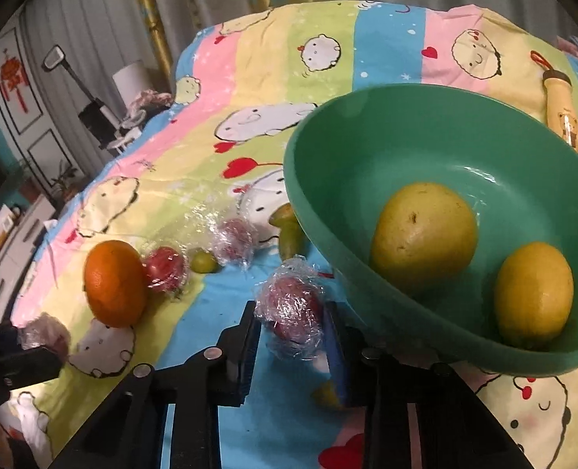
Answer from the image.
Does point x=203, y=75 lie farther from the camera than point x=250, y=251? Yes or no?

yes

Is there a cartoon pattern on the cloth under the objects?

Yes, there is.

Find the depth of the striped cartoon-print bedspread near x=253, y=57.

39.2 centimeters

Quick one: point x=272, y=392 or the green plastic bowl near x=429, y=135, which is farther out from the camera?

the green plastic bowl near x=429, y=135

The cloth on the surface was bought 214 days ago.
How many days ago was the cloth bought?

The cloth was bought 214 days ago.

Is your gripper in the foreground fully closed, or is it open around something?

Open, around a wrapped item.

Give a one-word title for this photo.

Gripping

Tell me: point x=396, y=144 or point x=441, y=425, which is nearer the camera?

point x=441, y=425

